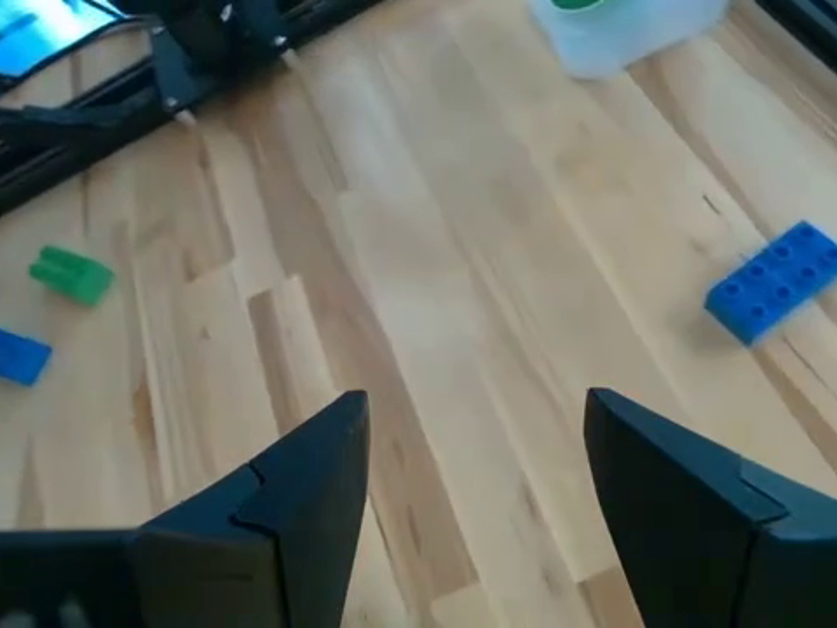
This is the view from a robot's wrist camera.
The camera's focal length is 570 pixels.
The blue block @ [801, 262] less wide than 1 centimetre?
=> No.
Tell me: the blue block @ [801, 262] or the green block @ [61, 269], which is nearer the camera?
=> The closer one is the blue block.
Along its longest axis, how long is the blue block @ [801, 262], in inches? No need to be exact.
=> I make the blue block @ [801, 262] about 3 inches.
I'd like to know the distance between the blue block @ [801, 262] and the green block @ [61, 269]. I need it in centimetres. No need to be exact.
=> Best guess: 51 centimetres.
